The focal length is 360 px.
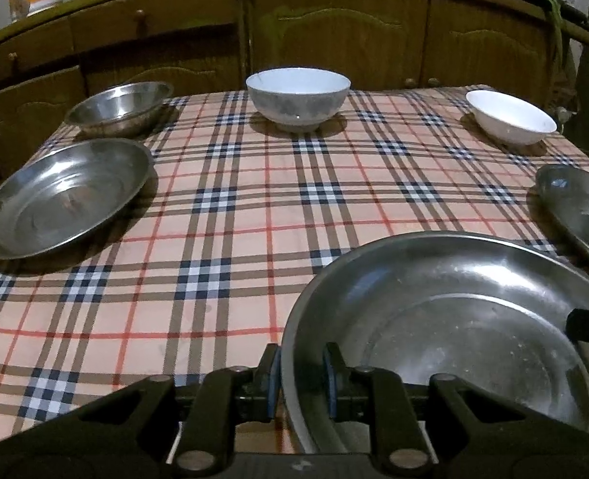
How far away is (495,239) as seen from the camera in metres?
0.223

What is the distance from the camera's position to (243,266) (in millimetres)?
269

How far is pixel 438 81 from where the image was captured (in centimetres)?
72.7

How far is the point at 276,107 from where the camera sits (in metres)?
0.398

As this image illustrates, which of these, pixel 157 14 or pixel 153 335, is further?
pixel 157 14

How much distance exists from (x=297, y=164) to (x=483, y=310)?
9.71 inches

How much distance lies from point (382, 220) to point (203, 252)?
6.01 inches

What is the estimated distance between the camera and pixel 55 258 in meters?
0.274

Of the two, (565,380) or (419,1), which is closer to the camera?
(565,380)

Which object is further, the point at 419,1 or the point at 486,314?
the point at 419,1

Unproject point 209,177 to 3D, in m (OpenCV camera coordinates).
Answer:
(-0.088, -0.065, 0.366)

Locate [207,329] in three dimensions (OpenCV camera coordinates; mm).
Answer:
(-57, 58, 225)

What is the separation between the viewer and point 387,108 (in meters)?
0.525

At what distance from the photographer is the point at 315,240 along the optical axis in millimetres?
287

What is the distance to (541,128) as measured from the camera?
1.484 feet

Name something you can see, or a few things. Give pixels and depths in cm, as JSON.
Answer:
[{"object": "tabletop", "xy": [219, 231], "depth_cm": 30.1}]

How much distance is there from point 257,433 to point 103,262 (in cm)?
19.2

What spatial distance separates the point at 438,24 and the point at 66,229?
0.782m
